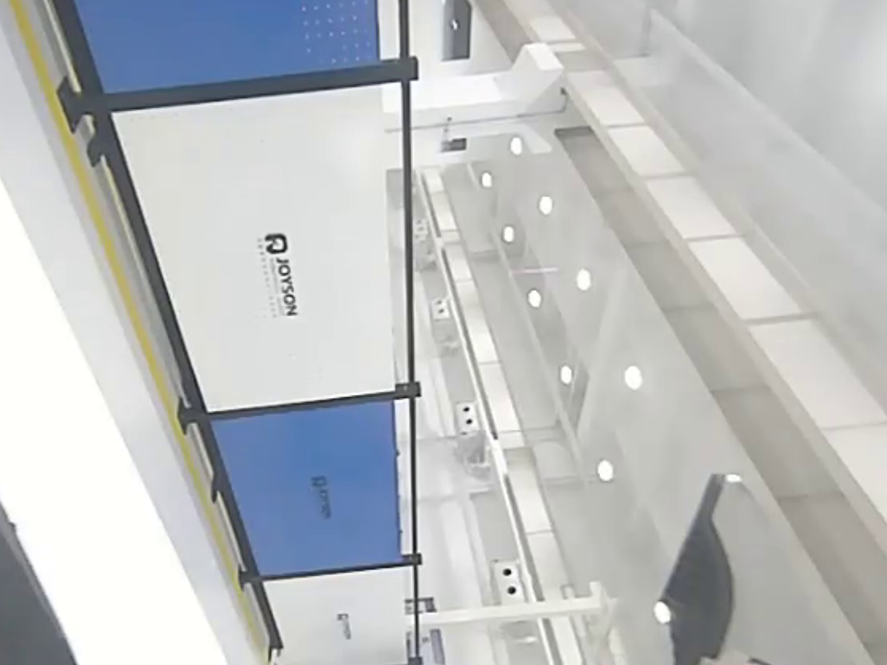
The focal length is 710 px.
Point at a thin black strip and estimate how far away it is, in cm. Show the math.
Pixel: (403, 69)
Opposite edges: (79, 105), (418, 68)
Apparent size = √((418 − 79)² + (105 − 68)²) = 341 px
Physical size ≈ 89.9 cm
Distance = focal length × physical size / apparent size = 710 × 89.9 / 341 = 187.2 cm
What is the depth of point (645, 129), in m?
4.777
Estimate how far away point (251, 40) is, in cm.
186.5
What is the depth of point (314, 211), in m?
2.080
